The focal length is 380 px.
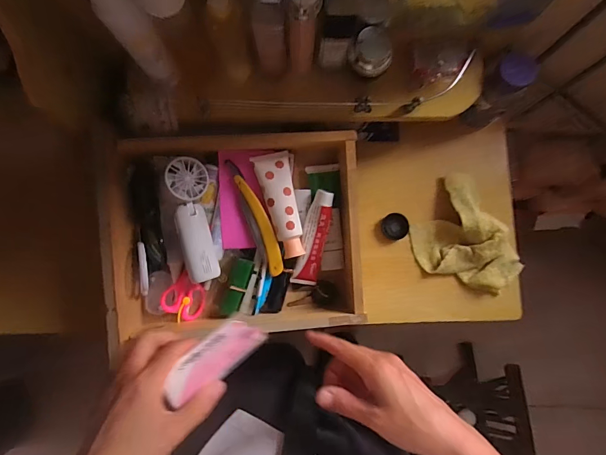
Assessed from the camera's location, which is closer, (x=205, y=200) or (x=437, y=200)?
(x=205, y=200)

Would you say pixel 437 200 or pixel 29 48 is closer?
pixel 29 48

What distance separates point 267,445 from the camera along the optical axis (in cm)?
37.0

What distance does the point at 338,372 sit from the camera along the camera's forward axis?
1.186ft

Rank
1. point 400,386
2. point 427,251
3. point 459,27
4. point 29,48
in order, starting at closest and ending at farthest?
1. point 400,386
2. point 29,48
3. point 459,27
4. point 427,251

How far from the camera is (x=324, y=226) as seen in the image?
507 millimetres

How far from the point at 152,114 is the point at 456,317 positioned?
499 millimetres

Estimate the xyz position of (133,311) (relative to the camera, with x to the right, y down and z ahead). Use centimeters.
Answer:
(-21.5, 10.6, 47.9)

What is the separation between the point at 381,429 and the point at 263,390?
0.262 metres

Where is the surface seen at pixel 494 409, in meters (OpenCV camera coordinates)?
(0.467, 0.445, 0.924)

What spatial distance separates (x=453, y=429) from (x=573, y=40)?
711mm

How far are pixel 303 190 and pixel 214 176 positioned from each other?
12.1cm

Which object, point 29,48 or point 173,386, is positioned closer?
point 173,386

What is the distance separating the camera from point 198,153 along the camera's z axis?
0.513 m

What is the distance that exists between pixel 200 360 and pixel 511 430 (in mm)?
899

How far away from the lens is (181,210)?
46.9 cm

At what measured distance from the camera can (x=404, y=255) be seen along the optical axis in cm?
56.2

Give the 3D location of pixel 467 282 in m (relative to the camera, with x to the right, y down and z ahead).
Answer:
(0.238, 0.080, 0.548)

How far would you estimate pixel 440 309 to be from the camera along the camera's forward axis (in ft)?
1.809

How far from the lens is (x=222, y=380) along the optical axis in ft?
1.064

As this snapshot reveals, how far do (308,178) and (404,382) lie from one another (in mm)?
305

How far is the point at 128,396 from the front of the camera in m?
0.287

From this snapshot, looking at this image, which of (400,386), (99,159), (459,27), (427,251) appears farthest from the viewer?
(427,251)
